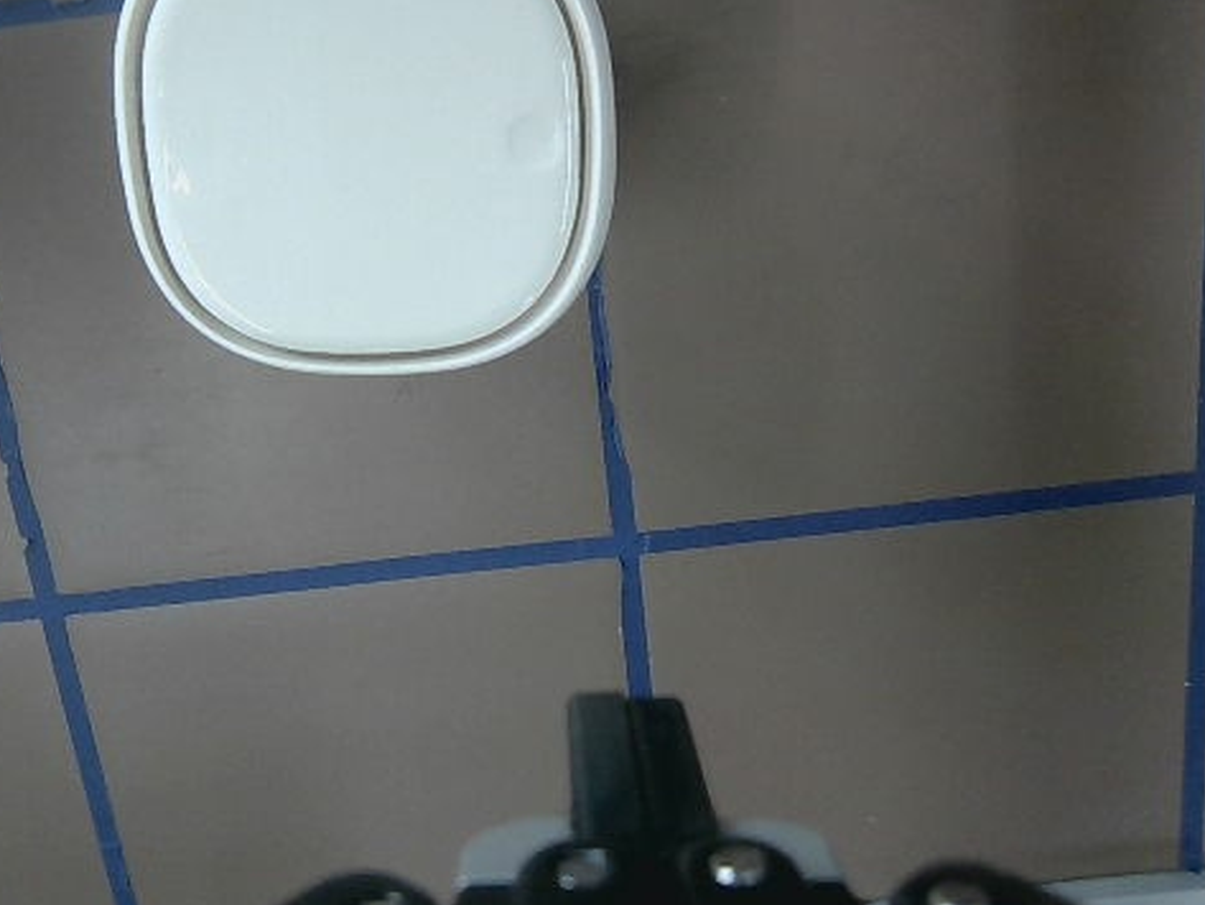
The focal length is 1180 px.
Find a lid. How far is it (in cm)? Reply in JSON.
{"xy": [365, 72], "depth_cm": 30.1}
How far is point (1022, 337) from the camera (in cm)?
46.3
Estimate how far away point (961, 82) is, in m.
0.44
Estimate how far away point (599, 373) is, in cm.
46.8
